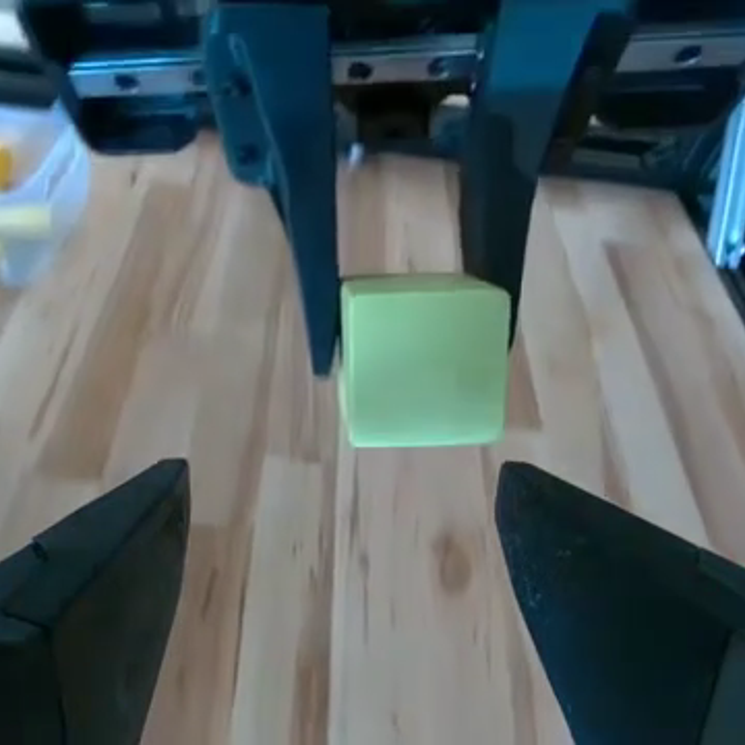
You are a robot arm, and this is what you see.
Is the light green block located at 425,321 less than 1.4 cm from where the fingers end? Nope.
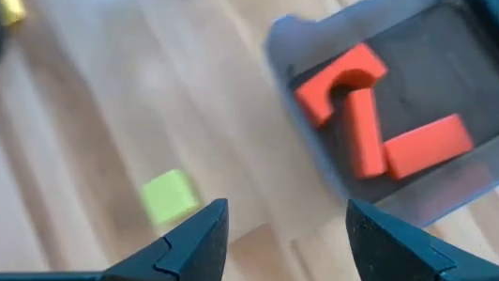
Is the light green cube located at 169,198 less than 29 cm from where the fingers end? Yep.
